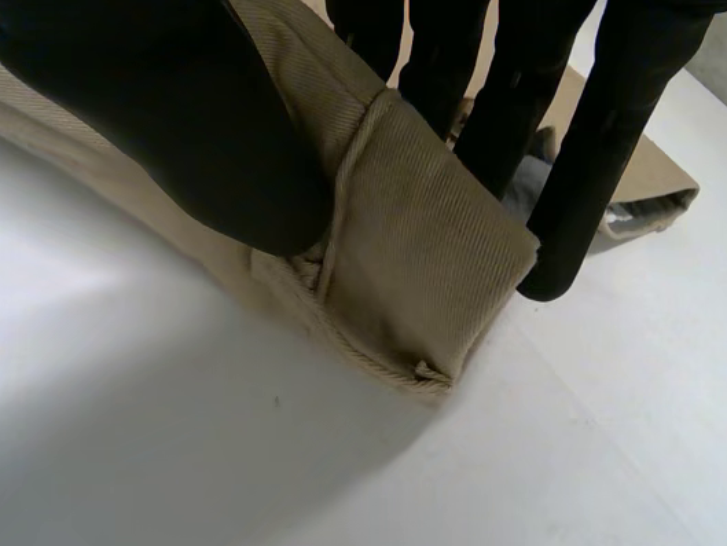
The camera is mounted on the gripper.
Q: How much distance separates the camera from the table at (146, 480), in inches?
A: 4.9 inches.
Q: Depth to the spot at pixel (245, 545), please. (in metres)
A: 0.124 metres.
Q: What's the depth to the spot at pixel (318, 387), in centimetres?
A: 15.6 centimetres.
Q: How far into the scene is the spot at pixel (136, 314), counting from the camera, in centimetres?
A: 14.7 centimetres.
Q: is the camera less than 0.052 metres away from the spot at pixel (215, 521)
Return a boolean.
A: False
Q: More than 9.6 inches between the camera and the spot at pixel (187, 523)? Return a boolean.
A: False
